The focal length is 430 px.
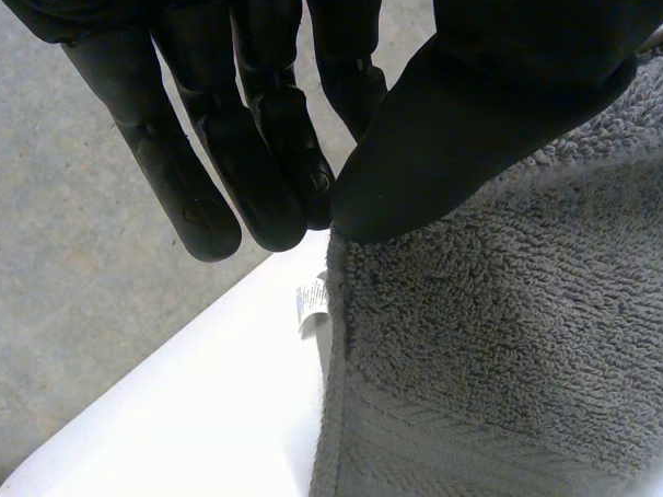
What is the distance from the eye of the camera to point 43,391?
0.539m

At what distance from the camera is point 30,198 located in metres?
0.511

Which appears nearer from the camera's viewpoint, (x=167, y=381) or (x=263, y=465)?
(x=263, y=465)

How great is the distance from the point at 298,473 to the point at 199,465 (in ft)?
0.324

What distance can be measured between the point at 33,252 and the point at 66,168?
111 millimetres

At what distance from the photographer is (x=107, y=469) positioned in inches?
14.60

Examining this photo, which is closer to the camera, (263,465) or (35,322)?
(263,465)

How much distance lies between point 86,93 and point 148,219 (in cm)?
16.8

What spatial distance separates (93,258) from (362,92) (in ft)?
1.686

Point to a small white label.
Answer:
(312, 301)

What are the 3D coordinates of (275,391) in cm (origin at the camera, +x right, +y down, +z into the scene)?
(-4.1, 10.3, 30.8)

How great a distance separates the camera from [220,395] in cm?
35.3

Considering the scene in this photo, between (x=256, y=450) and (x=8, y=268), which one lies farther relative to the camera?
(x=8, y=268)

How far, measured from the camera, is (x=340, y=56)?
5.61 inches

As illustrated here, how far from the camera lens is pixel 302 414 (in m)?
0.265

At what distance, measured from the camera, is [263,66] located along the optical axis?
0.443 feet

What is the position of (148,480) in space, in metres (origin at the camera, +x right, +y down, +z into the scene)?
(-0.136, 0.172, 0.312)

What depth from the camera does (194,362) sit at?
0.454 m
